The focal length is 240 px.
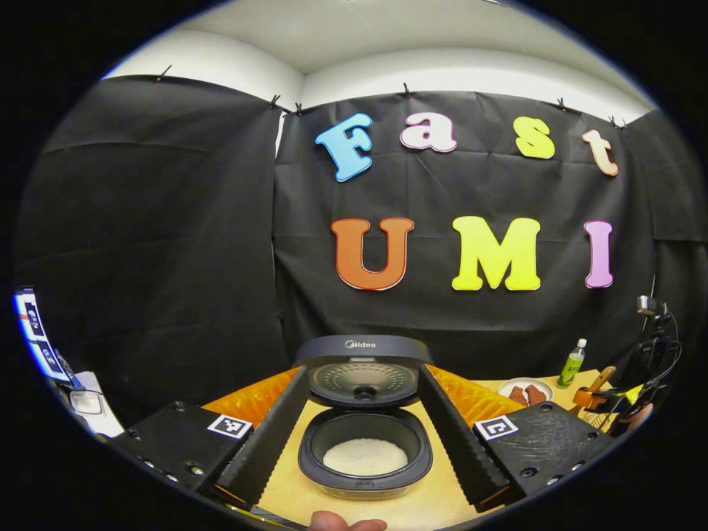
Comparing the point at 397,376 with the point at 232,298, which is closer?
the point at 397,376

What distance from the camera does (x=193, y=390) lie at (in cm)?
57.8

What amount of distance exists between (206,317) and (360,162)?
859mm

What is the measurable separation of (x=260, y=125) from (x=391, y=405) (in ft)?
3.842

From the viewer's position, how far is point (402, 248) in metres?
0.820

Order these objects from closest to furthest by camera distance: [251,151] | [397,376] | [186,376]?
1. [397,376]
2. [186,376]
3. [251,151]

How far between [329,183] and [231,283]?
0.569m

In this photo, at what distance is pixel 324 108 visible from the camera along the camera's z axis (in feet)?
2.814

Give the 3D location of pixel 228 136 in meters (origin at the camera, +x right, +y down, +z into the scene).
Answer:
(-0.489, -0.556, 0.673)

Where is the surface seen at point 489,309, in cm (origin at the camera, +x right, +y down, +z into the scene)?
(46.6, 17.3, 70.6)

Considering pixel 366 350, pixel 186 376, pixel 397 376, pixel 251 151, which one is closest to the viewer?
pixel 366 350

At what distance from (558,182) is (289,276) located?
3.902 ft

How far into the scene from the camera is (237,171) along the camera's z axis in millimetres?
749

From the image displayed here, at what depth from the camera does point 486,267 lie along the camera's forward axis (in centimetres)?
71.8

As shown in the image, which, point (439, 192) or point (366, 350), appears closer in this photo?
point (366, 350)

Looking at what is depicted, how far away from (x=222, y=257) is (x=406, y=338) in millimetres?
712

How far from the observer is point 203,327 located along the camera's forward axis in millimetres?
661

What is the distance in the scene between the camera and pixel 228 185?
725mm

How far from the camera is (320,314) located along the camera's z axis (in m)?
0.900

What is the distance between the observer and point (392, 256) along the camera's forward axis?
32.65 inches

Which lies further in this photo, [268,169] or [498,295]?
[268,169]

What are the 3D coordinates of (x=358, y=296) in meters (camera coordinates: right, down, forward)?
(0.014, 0.128, 0.859)

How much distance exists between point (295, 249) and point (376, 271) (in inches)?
13.26
